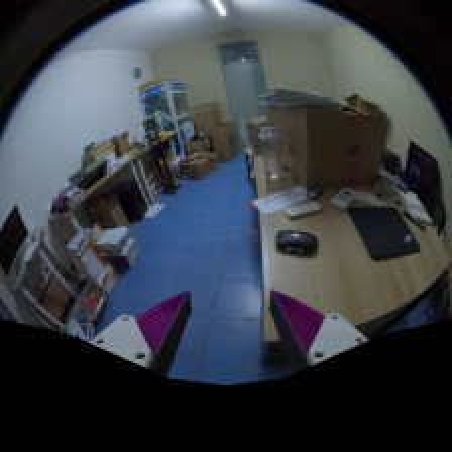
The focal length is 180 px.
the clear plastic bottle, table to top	0.20 meters
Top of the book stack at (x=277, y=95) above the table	0.35 meters
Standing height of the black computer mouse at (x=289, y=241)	0.03 meters
